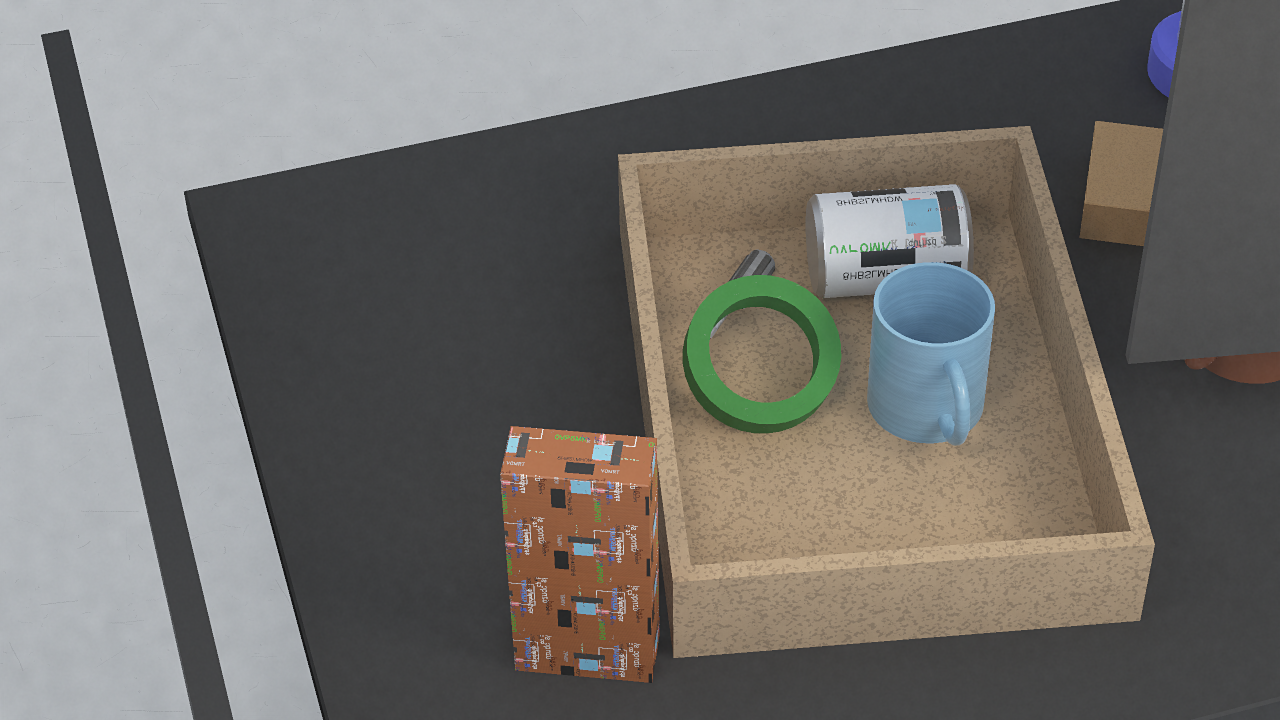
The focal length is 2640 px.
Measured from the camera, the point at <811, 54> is 3.53 metres away.
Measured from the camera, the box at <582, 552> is 1.58 metres away.
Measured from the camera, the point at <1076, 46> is 2.10 metres away.
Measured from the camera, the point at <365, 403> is 1.83 metres away.
